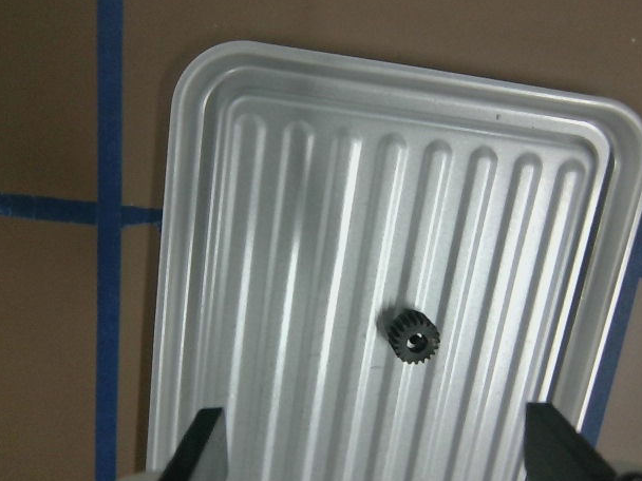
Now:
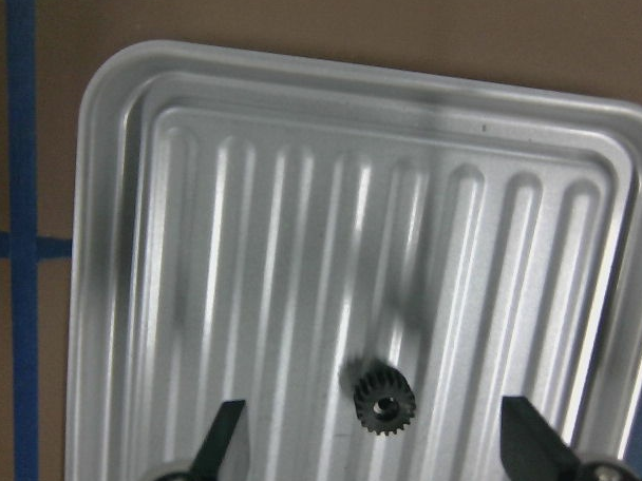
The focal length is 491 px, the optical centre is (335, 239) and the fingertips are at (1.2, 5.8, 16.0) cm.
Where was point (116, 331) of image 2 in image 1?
[191, 287]
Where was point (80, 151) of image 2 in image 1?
[171, 132]
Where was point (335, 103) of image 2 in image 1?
[379, 95]
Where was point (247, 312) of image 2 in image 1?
[303, 268]
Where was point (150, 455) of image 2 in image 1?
[217, 389]
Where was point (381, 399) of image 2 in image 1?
[411, 336]
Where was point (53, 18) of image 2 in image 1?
[139, 16]
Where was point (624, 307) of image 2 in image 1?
[600, 260]
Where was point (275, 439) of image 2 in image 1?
[322, 372]
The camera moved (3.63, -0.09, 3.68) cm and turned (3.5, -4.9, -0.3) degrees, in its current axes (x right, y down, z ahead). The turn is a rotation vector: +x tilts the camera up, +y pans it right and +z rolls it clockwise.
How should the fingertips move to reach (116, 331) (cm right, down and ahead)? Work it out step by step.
In image 1: (191, 287)
Lens distortion: small
With the camera's turn undone = (191, 287) rotated by (-3.5, 4.9, 0.3) degrees = (234, 316)
Shift in x = 234 - 116 = 118 px
Pixels from centre = 234 - 335 = -101 px
Depth = (focal length × move right - pixels from centre × move ahead) / shift = (491 × 3.63 - (-101) × 3.68) / 118 = (1782.33 - (-371.68)) / 118 = 2154.01 / 118 = 18.3 cm
Right of the camera = (x - centre x) × depth / focal length = (116 - 335) × 18.3 / 491 = -8.2 cm
Down from the camera = (y - centre y) × depth / focal length = (331 - 239) × 18.3 / 491 = 3.4 cm
Offset = (right, down, depth) - fingertips = (-8.2, 3.4, 18.3) - (1.2, 5.8, 16.0) = (-9.4, -2.4, 2.3) cm
Between the fingers? no
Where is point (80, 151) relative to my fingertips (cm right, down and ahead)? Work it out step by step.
In image 1: (171, 132)
Lens distortion: small
With the camera's turn undone = (171, 132) rotated by (-3.5, 4.9, 0.3) degrees = (219, 165)
Shift in x = 219 - 80 = 139 px
Pixels from centre = 219 - 335 = -116 px
Depth = (focal length × move right - pixels from centre × move ahead) / shift = (491 × 3.63 - (-116) × 3.68) / 139 = (1782.33 - (-426.88)) / 139 = 2209.21 / 139 = 15.9 cm
Right of the camera = (x - centre x) × depth / focal length = (80 - 335) × 15.9 / 491 = -8.3 cm
Down from the camera = (y - centre y) × depth / focal length = (151 - 239) × 15.9 / 491 = -2.8 cm
Offset = (right, down, depth) - fingertips = (-8.3, -2.8, 15.9) - (1.2, 5.8, 16.0) = (-9.5, -8.6, -0.1) cm
Between the fingers? no
